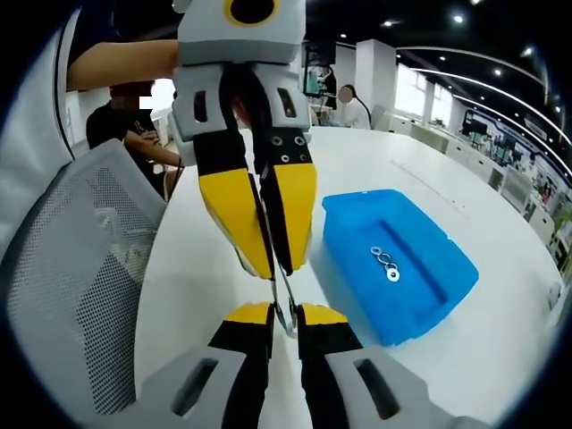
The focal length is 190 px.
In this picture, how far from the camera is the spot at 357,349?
2.2 in
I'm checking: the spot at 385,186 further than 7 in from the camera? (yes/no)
yes
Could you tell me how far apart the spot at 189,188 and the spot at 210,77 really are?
11.5 in
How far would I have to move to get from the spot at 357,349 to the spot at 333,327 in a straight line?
0.8 in
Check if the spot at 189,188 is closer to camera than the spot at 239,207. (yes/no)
no
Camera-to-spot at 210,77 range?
3.1 in
